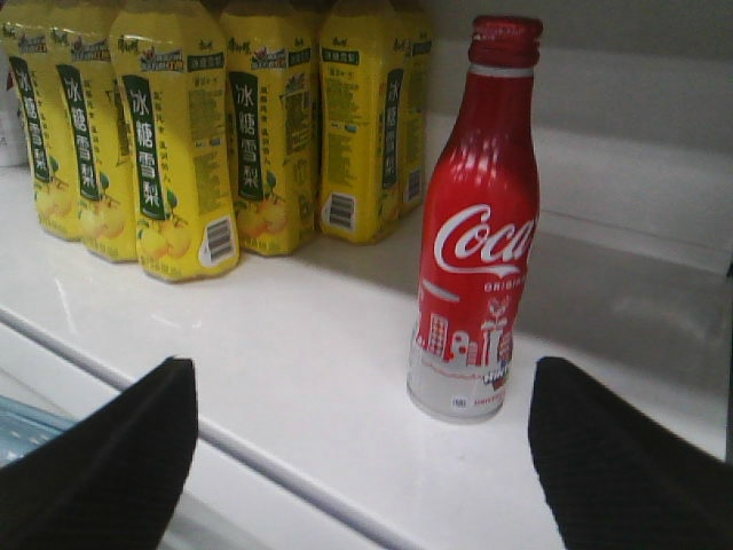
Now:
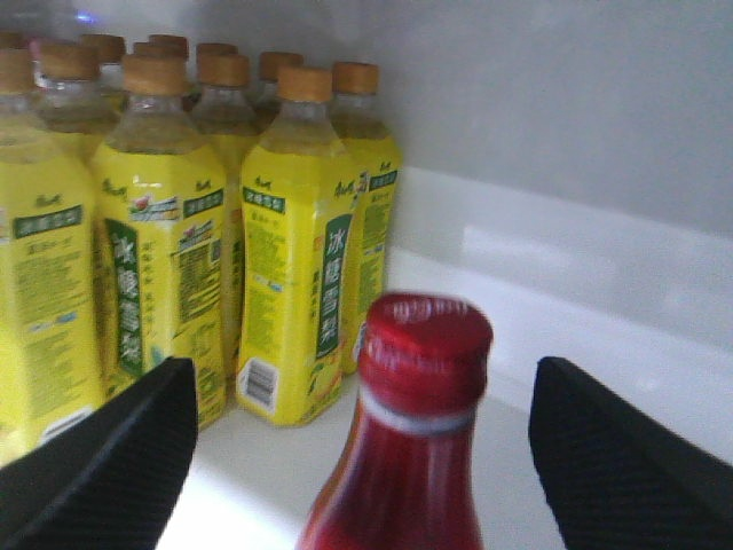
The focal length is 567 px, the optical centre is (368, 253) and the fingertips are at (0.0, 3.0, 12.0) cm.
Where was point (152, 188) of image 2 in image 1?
[268, 41]
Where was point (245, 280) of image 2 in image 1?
[323, 130]
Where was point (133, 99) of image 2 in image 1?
out of view
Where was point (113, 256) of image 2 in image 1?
[236, 103]
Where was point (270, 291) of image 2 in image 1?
[346, 133]
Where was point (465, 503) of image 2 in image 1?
[529, 132]
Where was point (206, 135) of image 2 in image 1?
[295, 8]
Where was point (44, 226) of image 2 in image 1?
[203, 64]
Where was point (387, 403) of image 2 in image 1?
[488, 60]
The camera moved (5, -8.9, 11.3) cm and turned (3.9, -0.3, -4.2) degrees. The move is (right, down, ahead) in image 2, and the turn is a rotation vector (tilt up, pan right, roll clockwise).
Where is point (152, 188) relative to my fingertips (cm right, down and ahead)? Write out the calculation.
Same point in image 1: (268, 41)
Lens distortion: small
Corrected for the turn = (268, 41) rotated by (-3.9, 0.3, 4.2) degrees = (287, 78)
Shift in x = 287 − 152 = 135 px
Pixels from centre = 287 − 368 = -81 px
Depth = (focal length × move right − pixels from centre × move ahead) / shift = (567 × 5 − (-81) × 11.3) / 135 = (2835 − (-915.3)) / 135 = 3750.3 / 135 = 27.8 cm
Right of the camera = (x − centre x) × depth / focal length = (152 − 368) × 27.8 / 567 = -10.6 cm
Down from the camera = (y − centre y) × depth / focal length = (188 − 253) × 27.8 / 567 = -3.2 cm
From the fingertips = (right, down, depth) − fingertips = (-10.6, -3.2, 27.8) − (0.0, 3.0, 12.0) = (-10.6, -6.2, 15.8) cm
Would the fingertips close on that exact spot? no
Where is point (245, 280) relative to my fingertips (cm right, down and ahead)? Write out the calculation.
Same point in image 1: (323, 130)
Lens distortion: small
Corrected for the turn = (323, 130) rotated by (-3.9, 0.3, 4.2) degrees = (334, 167)
Shift in y = 167 − 280 = -113 px
Pixels from centre = 167 − 253 = -86 px
Depth = (focal length × move down − pixels from centre × move ahead) / shift = (567 × (-8.9) − (-86) × 11.3) / (-113) = (-5046.3 − (-971.8)) / (-113) = -4074.5 / (-113) = 36.1 cm
Right of the camera = (x − centre x) × depth / focal length = (245 − 368) × 36.1 / 567 = -7.8 cm
Down from the camera = (y − centre y) × depth / focal length = (280 − 253) × 36.1 / 567 = 1.7 cm
From the fingertips = (right, down, depth) − fingertips = (-7.8, 1.7, 36.1) − (0.0, 3.0, 12.0) = (-7.8, -1.3, 24.1) cm
Would the fingertips close on that exact spot? no
